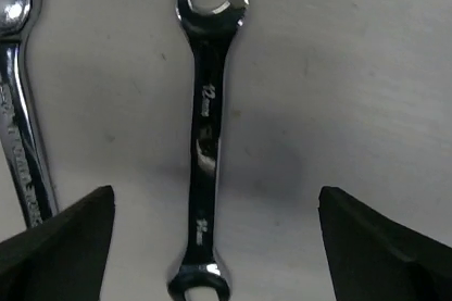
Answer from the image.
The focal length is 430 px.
A crop window starts centred on the image; to move it farther from the larger wrench near [3, 65], should it slide left or right?
Options: right | left
right
Would moving the smaller wrench near [206, 142] rightward in the camera view bring it horizontally closer to the larger wrench near [3, 65]?
Options: yes | no
no
